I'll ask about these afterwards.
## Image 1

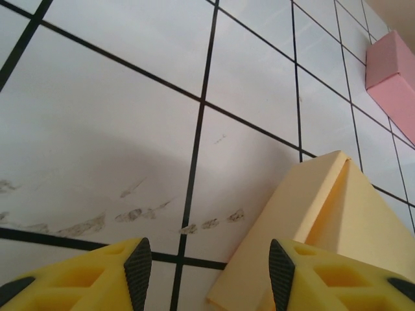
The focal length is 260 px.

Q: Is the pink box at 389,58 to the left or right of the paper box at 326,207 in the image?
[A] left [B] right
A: [B]
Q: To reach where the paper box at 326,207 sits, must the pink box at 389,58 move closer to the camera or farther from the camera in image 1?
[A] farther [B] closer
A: [B]
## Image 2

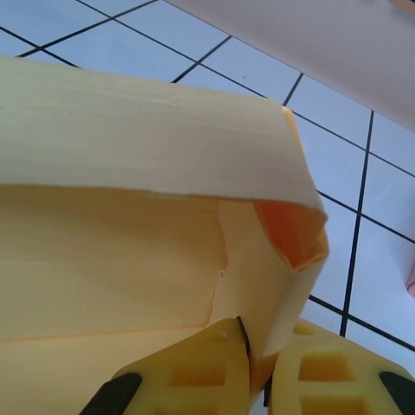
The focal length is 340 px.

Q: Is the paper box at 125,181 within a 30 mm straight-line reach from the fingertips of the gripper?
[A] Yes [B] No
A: [B]
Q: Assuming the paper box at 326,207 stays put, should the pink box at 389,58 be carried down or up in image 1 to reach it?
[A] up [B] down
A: [B]
